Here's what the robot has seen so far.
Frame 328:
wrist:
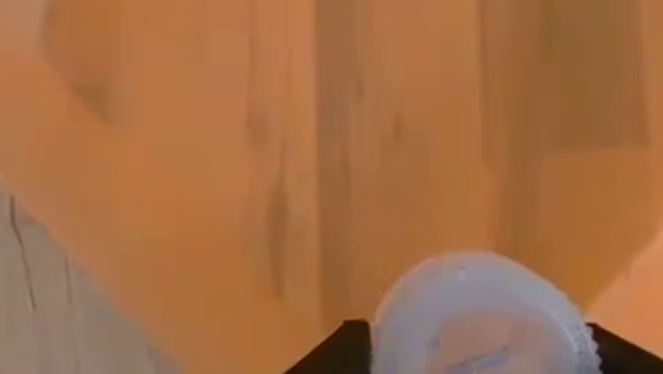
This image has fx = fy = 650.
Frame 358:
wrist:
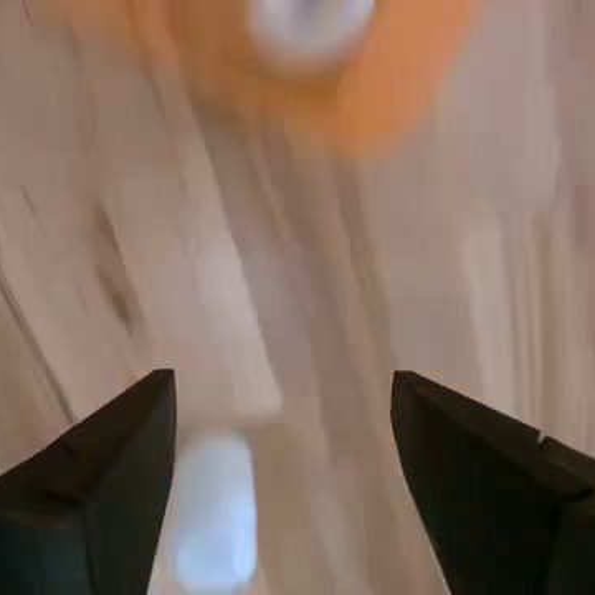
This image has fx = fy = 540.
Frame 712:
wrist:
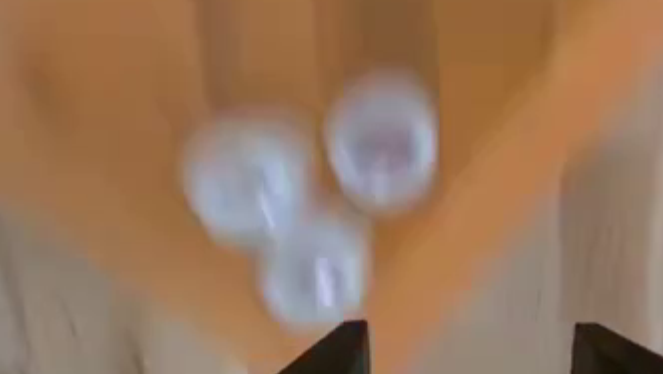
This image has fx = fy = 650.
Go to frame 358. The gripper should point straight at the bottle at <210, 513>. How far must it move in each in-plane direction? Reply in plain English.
24 mm to the left and 123 mm down to line up with the bottle at <210, 513>.
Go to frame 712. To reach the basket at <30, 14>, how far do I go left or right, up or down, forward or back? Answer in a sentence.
Travel 148 mm to the left, 49 mm up and 145 mm forward.
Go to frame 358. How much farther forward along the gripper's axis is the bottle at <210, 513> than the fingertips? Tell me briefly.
Around 99 mm forward.
